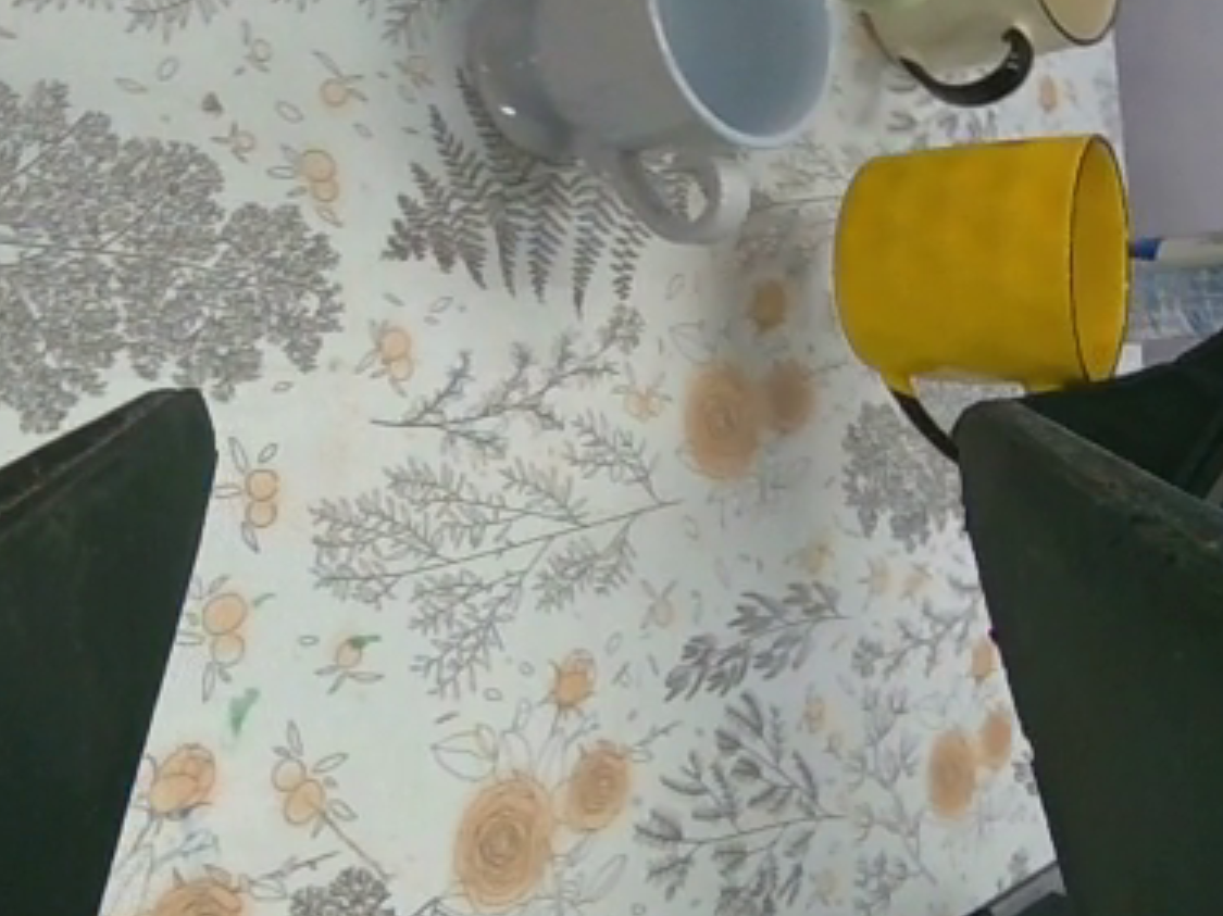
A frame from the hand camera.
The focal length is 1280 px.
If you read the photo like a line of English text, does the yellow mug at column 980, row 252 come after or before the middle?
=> After.
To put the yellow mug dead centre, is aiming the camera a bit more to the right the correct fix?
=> Yes.
